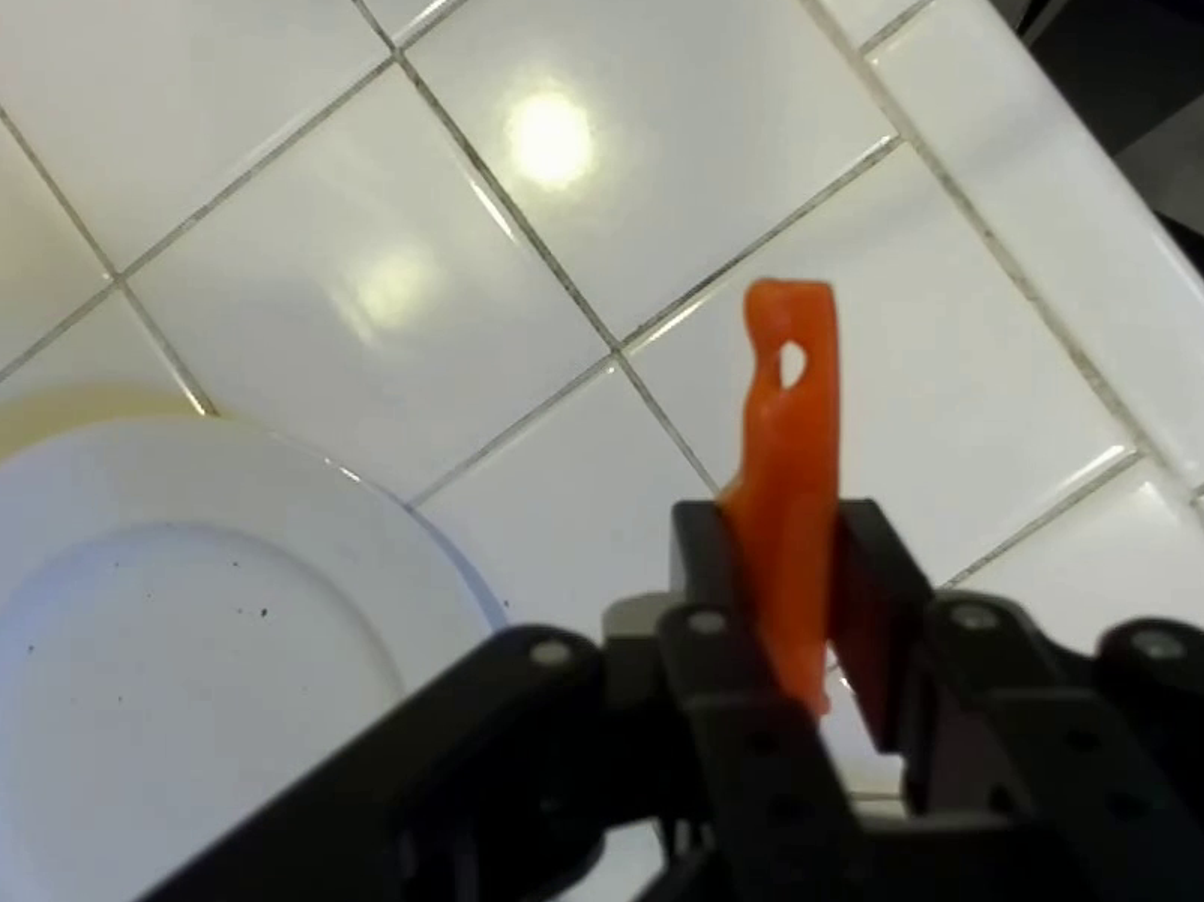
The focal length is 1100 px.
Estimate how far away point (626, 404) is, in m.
0.326
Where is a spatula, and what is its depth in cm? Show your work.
Position in the image: (794, 419)
Opposite edges: (721, 494), (838, 500)
Size in pixels = sqrt((838 - 721)^2 + (500 - 494)^2) = 117 px
Real size ≈ 1.7 cm
Distance = focal length * real size / size in pixels = 1100 * 1.7 / 117 = 16.0 cm
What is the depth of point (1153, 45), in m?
0.638
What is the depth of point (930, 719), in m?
0.127
